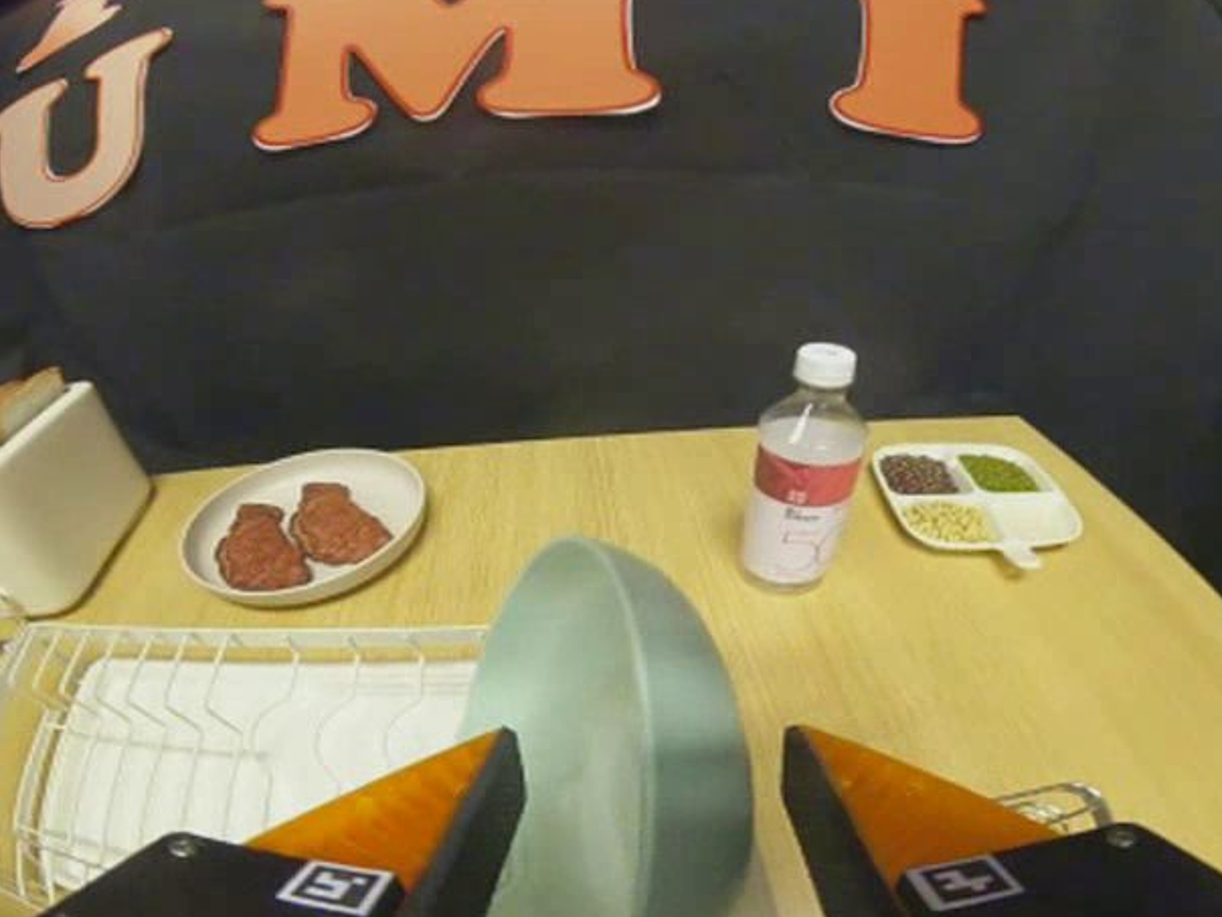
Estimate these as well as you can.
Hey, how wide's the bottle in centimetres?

Roughly 5.6 cm.

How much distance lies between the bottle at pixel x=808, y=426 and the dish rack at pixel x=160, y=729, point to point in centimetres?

approx 42.3 cm

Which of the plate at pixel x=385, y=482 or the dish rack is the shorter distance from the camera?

The closer one is the dish rack.

